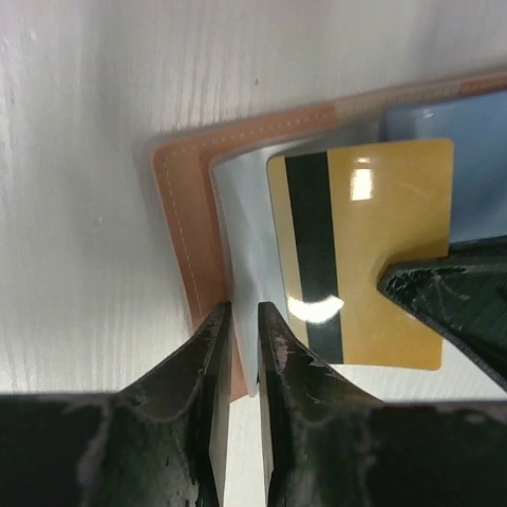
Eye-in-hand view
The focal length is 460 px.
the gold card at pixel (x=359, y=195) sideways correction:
3.6 centimetres to the right
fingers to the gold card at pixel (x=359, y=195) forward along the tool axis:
2.4 centimetres
